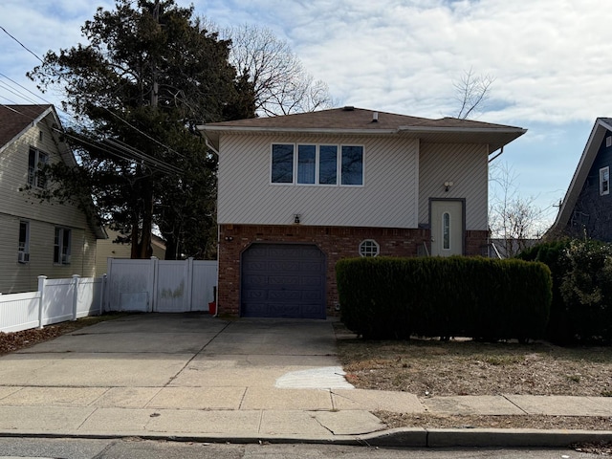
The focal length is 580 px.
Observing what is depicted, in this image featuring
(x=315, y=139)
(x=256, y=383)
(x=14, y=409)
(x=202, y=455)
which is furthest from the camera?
(x=315, y=139)

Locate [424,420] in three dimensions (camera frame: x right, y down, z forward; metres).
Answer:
(1.41, 2.28, 6.93)

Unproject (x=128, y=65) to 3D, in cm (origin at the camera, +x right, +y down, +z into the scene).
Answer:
(-747, -690, 2438)

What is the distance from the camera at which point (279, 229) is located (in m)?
17.5

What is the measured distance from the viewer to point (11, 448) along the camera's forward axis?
19.8 feet

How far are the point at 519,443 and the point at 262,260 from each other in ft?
39.1

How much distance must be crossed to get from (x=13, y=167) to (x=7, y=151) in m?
0.72

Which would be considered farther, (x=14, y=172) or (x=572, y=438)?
(x=14, y=172)

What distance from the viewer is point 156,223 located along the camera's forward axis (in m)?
25.9

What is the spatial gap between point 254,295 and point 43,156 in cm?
1158

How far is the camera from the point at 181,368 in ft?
32.9

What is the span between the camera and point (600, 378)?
9.16 meters

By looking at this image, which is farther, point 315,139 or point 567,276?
point 315,139

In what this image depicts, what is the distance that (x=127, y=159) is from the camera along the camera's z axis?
22.5 m

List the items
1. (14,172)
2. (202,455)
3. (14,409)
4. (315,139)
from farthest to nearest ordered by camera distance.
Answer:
(14,172)
(315,139)
(14,409)
(202,455)

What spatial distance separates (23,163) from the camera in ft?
70.7

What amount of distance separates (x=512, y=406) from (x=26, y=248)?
19.9 m

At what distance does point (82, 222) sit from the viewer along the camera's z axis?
88.3 feet

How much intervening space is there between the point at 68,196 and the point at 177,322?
9.06 m

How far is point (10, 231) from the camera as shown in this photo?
21.1 meters

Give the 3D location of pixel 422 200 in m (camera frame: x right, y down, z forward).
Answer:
(3.58, -0.90, 17.83)

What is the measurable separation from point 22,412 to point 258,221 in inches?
411

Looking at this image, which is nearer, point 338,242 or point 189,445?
point 189,445
